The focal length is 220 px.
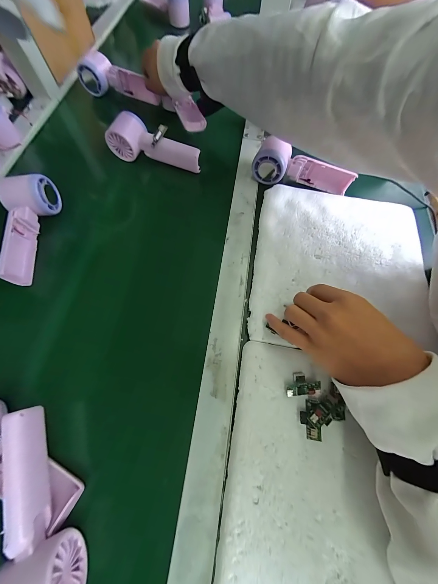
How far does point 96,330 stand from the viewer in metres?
0.520

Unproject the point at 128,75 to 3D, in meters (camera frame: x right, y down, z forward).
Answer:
(-0.184, -0.440, 0.438)

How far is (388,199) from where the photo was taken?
36.6 cm

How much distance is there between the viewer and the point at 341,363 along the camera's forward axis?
193 millimetres

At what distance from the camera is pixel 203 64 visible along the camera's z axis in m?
0.297

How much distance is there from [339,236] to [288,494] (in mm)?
332

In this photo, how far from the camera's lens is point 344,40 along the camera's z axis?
7.61 inches

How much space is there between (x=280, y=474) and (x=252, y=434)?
44 millimetres

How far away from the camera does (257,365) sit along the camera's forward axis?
0.258 meters

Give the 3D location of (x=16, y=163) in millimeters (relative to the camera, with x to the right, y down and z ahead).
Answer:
(-388, -246, 414)

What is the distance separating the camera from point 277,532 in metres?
0.201

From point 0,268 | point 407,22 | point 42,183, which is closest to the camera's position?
point 407,22

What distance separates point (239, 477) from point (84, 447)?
199mm

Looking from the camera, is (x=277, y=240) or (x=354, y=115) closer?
(x=354, y=115)

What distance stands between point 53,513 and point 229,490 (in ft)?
0.542

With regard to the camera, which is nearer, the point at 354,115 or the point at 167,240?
the point at 354,115

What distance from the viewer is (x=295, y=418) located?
0.238 metres

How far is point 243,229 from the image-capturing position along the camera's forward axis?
0.353 metres

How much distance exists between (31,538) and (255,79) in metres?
0.506

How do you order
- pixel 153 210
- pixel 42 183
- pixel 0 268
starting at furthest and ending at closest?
pixel 153 210 > pixel 42 183 > pixel 0 268

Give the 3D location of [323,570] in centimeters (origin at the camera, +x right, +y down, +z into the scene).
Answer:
(9.4, 25.2, 19.6)

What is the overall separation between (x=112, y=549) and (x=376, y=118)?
1.706ft
